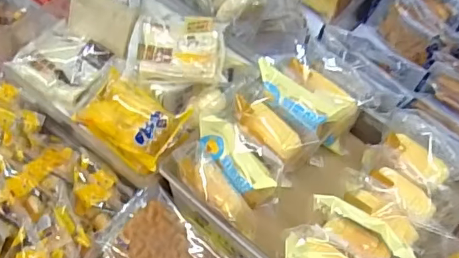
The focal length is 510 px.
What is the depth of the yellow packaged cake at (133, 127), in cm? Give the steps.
Endpoints: (96, 88), (173, 147)
Physical size ≈ 11.9 cm
Size in the image = √((173 − 96)² + (147 − 88)²) = 97 px
Depth = focal length × physical size / size in the image = 510 × 11.9 / 97 = 62.6 cm
